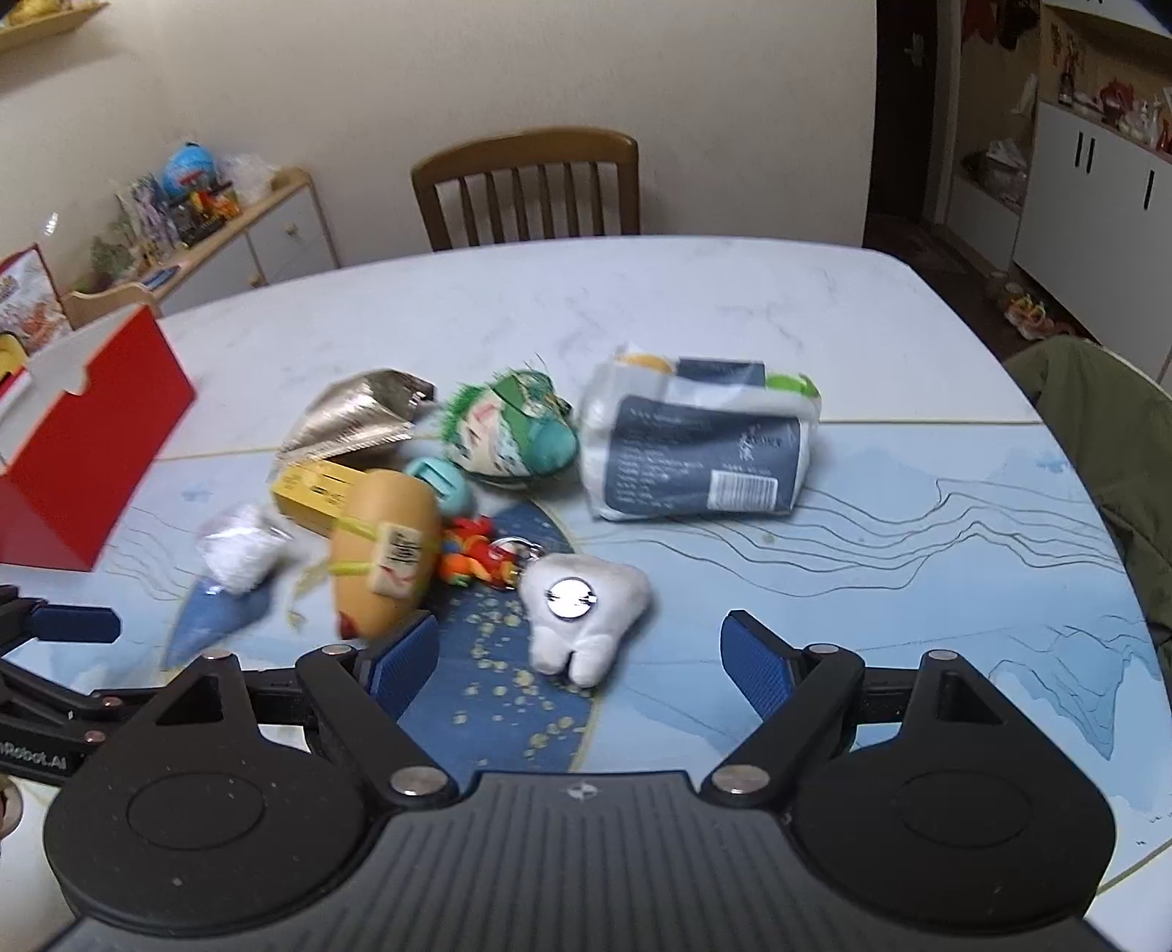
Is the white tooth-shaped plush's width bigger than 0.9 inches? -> yes
